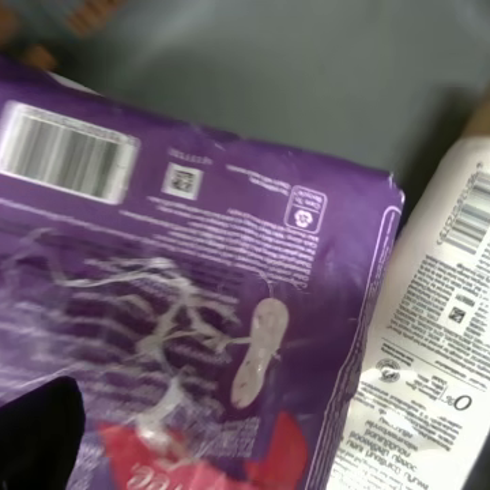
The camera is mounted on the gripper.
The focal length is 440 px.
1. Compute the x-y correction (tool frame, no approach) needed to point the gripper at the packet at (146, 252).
Left by 3.9 cm and up by 2.1 cm.
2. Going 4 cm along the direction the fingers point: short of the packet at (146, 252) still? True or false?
False.
